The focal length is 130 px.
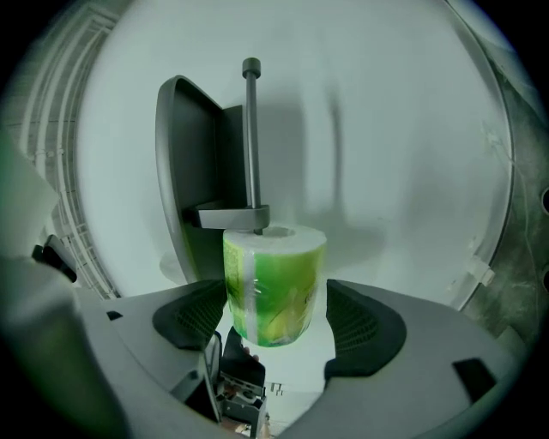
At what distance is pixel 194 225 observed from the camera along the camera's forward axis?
0.348ft

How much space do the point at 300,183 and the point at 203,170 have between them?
12.0 cm

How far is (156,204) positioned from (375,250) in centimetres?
41.6

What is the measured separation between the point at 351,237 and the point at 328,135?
146 mm

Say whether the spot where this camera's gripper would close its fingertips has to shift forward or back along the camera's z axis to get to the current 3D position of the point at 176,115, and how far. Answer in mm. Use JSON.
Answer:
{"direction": "back", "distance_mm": 30}

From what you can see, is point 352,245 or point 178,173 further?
point 352,245

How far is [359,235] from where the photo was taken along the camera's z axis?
0.174 metres

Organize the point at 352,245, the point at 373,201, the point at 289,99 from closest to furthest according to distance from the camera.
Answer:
the point at 289,99 → the point at 373,201 → the point at 352,245

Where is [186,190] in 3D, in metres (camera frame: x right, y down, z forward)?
(-0.078, -0.024, 0.102)

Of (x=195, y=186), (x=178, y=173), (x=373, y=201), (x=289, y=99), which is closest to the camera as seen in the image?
(x=178, y=173)

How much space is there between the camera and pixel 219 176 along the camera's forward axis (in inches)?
6.26

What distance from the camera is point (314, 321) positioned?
0.813 ft

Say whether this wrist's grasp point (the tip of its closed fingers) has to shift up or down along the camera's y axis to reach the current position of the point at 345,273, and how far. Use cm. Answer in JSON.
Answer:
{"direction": "down", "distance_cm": 4.2}

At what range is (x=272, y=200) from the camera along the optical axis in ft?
0.586

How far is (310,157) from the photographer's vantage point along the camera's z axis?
154mm

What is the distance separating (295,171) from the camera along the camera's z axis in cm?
16.2

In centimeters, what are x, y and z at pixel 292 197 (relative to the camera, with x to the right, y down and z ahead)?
(2.5, -2.8, 17.3)

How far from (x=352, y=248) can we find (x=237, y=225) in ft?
0.585

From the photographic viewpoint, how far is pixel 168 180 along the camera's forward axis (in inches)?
3.26

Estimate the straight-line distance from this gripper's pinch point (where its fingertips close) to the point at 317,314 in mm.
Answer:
231

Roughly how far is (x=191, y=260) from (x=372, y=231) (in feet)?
0.775

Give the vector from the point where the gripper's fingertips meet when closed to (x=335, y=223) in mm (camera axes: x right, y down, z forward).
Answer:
(96, -45, 68)

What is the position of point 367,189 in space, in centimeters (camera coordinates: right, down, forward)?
(12.9, -3.9, 15.4)

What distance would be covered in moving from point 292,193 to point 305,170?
3.5 centimetres

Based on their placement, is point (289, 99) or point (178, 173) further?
point (289, 99)

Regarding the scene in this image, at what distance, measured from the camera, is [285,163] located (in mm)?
161
